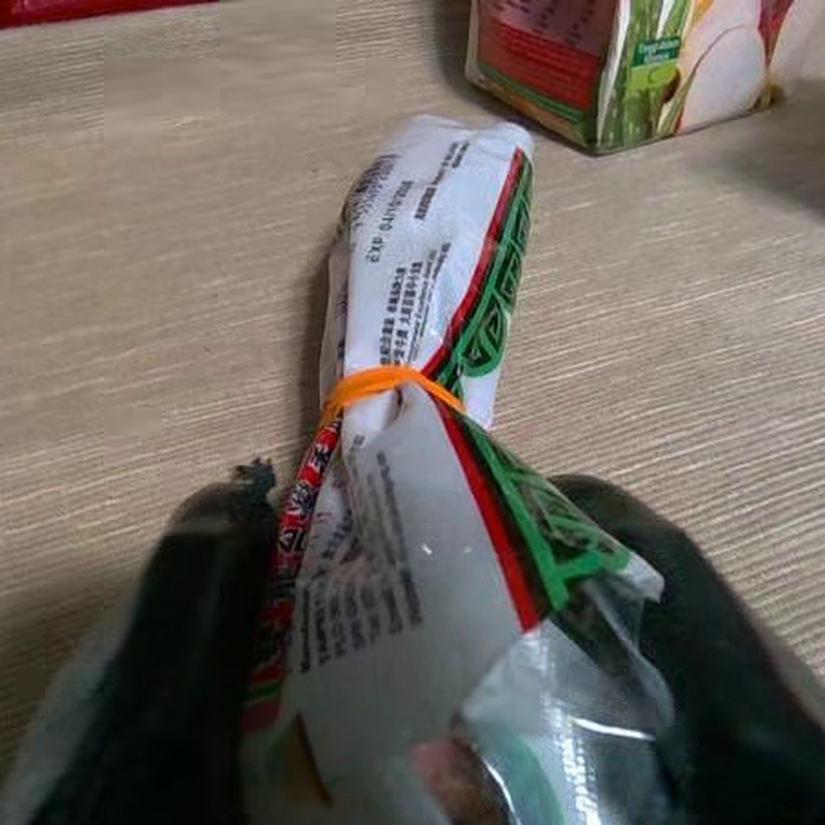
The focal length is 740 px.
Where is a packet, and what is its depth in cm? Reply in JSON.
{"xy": [613, 73], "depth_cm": 18.1}
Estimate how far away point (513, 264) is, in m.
0.127
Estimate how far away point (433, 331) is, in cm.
10.9
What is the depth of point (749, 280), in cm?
15.2
